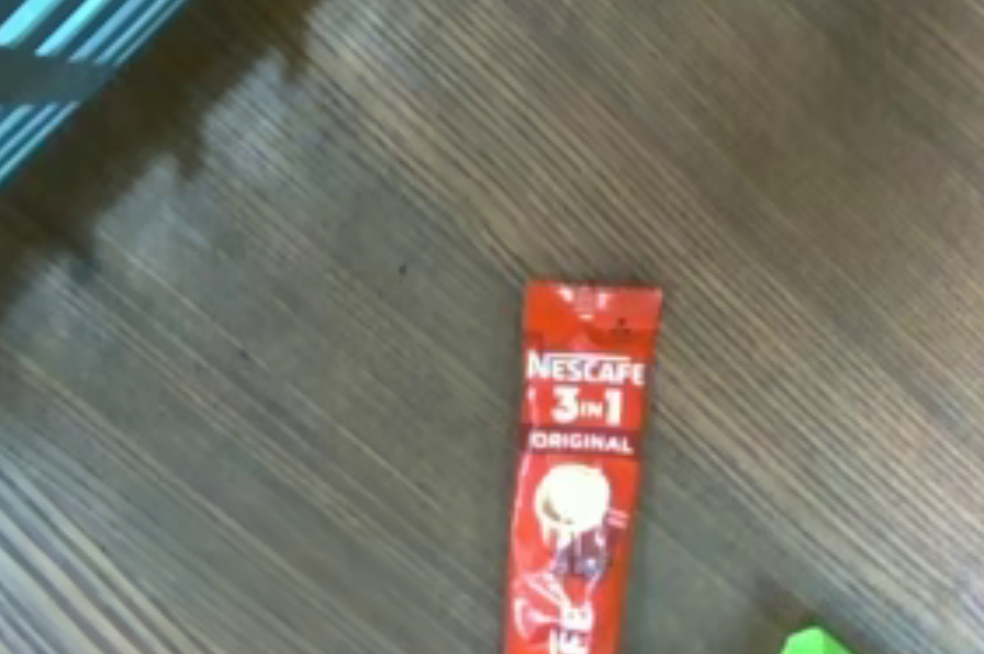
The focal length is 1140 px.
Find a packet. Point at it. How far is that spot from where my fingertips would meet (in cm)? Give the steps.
Where the fingertips would meet: pixel (430, 622), depth ≈ 9.5 cm
Packet: pixel (590, 323), depth ≈ 28.5 cm
Ahead = object depth - fingertip depth = 28.5 - 9.5 = 19.0 cm
Right of the fingertips ≈ 3.8 cm
Down from the fingertips ≈ -0.8 cm
Straight-line distance = √(ahead² + right² + down²) = √(19.0² + 3.8² + (-0.8)²) = 19.4 cm
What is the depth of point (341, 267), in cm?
28.9
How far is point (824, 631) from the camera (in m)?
0.296
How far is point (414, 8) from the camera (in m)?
0.289
